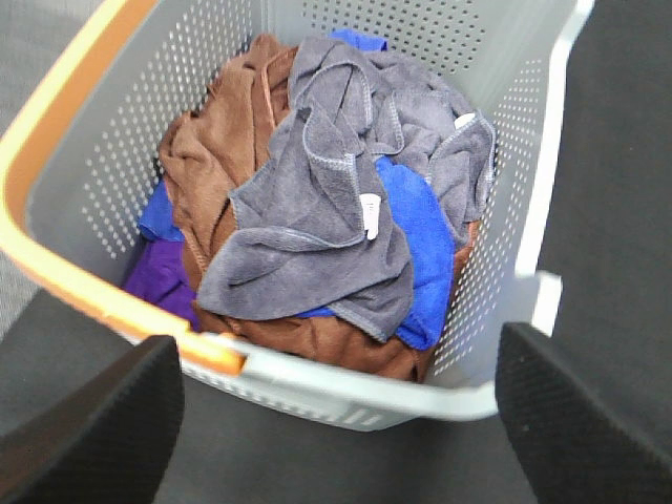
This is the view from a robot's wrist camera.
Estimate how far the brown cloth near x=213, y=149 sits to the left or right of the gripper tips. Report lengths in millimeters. 87 millimeters left
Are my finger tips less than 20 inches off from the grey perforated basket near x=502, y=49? yep
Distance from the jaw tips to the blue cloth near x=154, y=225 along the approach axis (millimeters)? 268 millimeters
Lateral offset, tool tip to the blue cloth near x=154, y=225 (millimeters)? 131 millimeters left
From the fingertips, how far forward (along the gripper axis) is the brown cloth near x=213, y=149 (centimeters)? 29.1 centimeters
